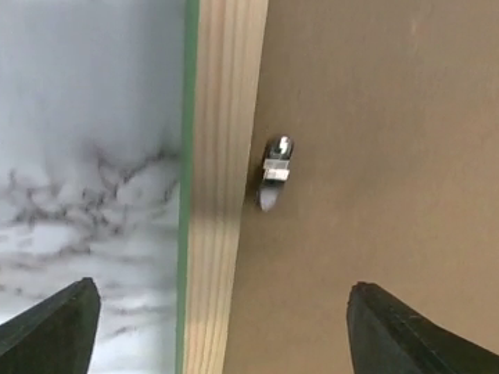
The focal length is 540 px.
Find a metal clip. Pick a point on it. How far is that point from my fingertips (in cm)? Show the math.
Where the fingertips would meet: at (225, 296), depth ≈ 14.9 cm
Metal clip: at (277, 155), depth ≈ 15.5 cm
Ahead = object depth - fingertip depth = 15.5 - 14.9 = 0.6 cm
Right of the fingertips ≈ 1.5 cm
Down from the fingertips ≈ -3.9 cm
Total distance = sqrt(ahead^2 + right^2 + down^2) = sqrt(0.6^2 + 1.5^2 + (-3.9)^2) = 4.2 cm
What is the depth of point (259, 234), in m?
0.17
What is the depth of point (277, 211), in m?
0.17
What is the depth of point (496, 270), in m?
0.21
